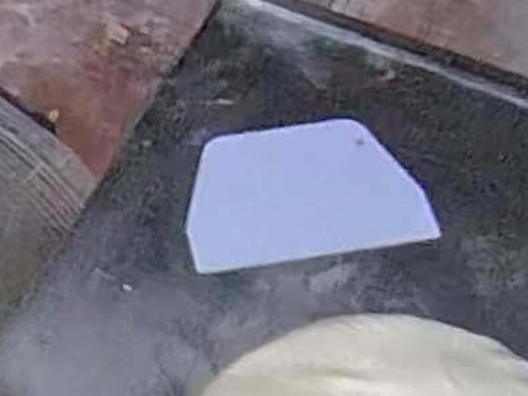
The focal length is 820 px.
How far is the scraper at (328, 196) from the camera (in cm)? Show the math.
Endpoints: (184, 223), (422, 188)
Real span ~ 19.4 cm
Apparent span = sqrt((422 - 184)**2 + (223 - 188)**2) = 241 px
Depth = focal length * real span / apparent span = 820 * 19.4 / 241 = 66.0 cm
